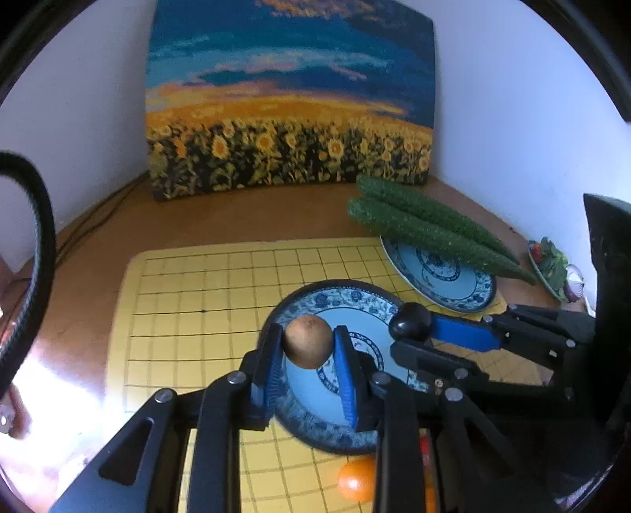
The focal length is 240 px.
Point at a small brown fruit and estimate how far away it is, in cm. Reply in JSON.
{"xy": [308, 341], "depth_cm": 10.6}
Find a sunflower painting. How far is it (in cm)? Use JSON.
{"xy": [289, 98], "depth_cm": 27.5}
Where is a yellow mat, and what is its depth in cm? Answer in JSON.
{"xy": [189, 300], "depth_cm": 19.9}
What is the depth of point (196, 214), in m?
0.280
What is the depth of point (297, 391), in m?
0.159
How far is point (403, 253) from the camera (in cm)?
26.9
